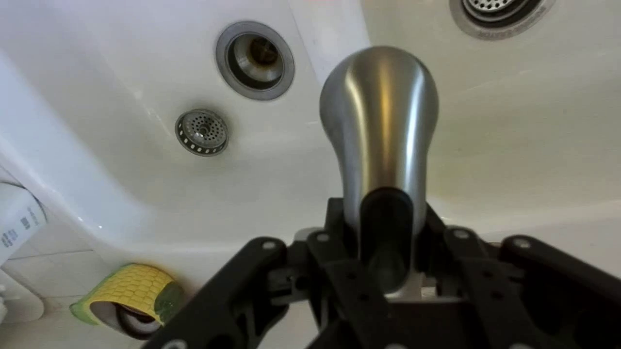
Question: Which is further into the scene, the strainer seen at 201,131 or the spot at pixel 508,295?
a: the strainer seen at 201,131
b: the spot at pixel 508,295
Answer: a

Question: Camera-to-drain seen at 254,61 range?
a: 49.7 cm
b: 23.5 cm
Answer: a

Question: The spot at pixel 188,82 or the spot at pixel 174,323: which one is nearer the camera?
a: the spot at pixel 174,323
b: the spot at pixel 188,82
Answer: a

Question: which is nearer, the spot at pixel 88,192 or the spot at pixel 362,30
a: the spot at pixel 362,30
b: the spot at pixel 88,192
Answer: a

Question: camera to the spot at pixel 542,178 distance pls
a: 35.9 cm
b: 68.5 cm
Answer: a

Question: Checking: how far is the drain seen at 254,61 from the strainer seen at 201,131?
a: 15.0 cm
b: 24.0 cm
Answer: a

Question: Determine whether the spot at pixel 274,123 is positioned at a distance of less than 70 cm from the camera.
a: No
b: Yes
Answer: b

